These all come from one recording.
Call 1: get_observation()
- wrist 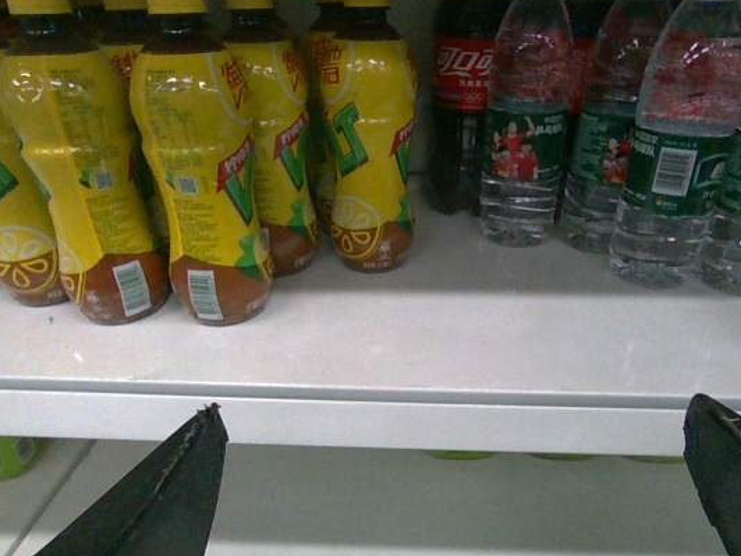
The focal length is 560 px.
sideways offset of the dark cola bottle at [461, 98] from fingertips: Right 1.9 inches
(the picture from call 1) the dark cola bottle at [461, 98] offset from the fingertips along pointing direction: 16.9 inches
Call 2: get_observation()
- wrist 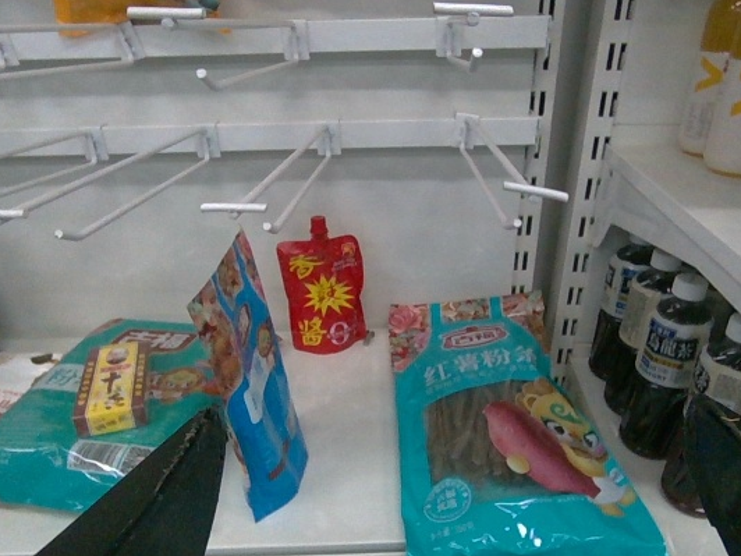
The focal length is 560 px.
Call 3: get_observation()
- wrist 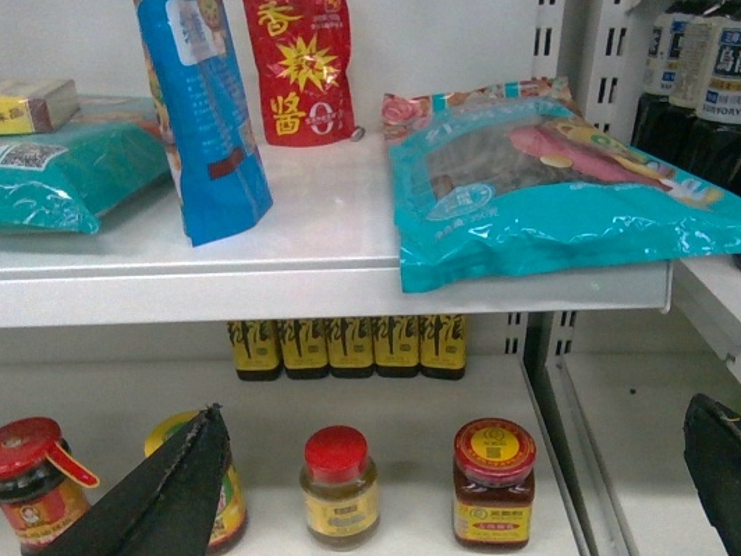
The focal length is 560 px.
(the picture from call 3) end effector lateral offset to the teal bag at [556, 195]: Right 3.2 inches
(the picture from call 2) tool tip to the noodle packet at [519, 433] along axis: 12.0 inches
